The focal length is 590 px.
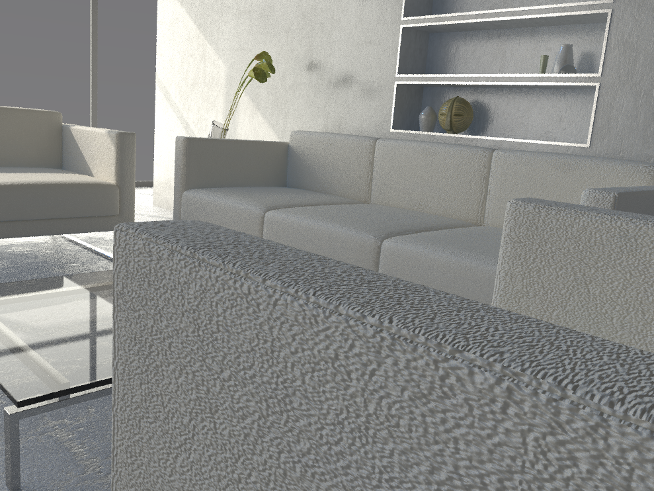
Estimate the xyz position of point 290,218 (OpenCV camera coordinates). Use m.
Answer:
(-0.13, -0.10, 2.09)

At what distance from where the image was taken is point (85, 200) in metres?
2.49

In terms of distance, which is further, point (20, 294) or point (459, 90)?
point (459, 90)

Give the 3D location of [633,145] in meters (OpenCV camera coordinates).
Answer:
(1.07, -0.35, 2.05)

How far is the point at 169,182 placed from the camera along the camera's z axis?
422cm

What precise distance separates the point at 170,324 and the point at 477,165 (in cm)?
195

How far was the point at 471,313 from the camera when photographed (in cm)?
31

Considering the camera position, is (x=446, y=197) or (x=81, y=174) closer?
(x=446, y=197)

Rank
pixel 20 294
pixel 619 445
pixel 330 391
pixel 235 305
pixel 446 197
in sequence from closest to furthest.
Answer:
pixel 619 445 → pixel 330 391 → pixel 235 305 → pixel 20 294 → pixel 446 197

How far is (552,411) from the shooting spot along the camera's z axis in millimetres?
230

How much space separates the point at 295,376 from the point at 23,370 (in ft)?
3.16

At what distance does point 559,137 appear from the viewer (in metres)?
2.45

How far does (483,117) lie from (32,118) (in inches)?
84.7

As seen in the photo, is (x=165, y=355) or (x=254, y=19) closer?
(x=165, y=355)

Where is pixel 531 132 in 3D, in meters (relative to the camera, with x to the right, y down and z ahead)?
(0.88, -0.49, 2.53)

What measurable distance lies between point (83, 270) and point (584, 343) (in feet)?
8.26

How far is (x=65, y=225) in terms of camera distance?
246 centimetres

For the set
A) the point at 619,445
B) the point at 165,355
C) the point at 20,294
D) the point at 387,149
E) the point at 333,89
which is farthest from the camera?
the point at 333,89

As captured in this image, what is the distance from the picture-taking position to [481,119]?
269 centimetres

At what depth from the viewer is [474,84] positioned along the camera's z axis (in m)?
2.46

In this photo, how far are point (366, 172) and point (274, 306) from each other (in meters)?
2.31

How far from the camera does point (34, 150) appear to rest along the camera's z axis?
2870mm

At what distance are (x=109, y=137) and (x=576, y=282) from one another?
7.38ft
